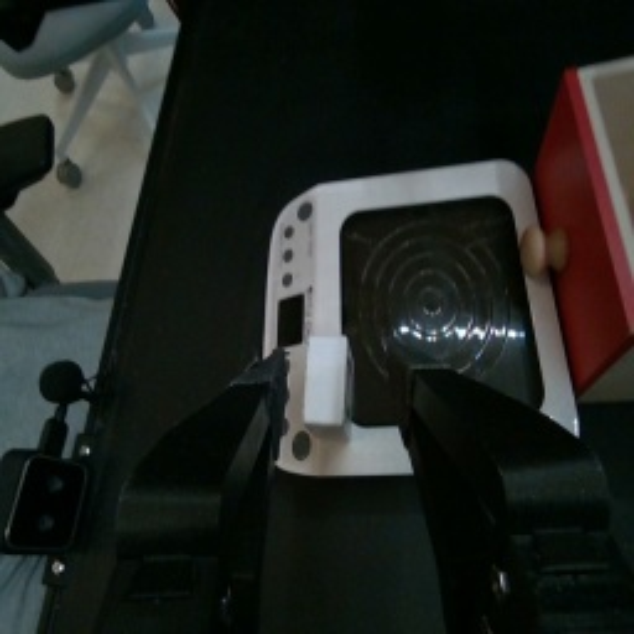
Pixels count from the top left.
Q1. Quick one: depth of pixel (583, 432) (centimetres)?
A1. 21.4 centimetres

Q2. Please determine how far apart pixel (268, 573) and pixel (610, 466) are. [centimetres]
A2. 19.3 centimetres

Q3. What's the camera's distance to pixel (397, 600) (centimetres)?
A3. 20.7 centimetres

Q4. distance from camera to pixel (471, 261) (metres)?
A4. 0.246 metres

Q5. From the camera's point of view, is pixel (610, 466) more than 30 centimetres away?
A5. no

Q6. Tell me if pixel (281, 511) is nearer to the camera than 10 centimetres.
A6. no

